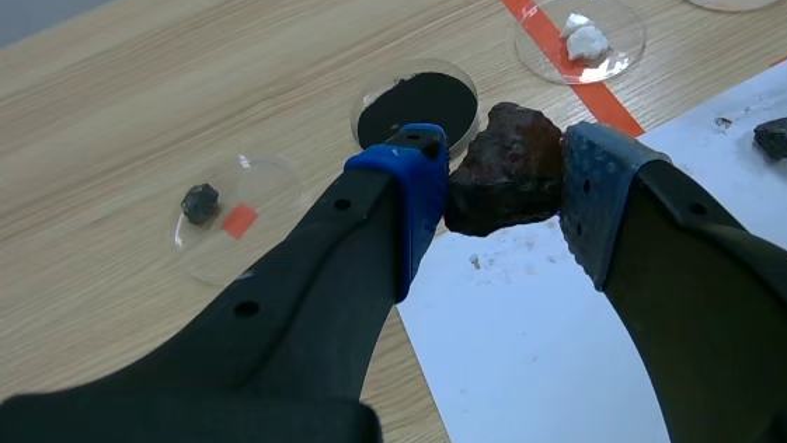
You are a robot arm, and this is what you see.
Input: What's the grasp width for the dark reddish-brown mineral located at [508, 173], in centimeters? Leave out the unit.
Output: 2.6
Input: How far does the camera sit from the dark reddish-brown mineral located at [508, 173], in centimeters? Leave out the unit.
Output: 13.6
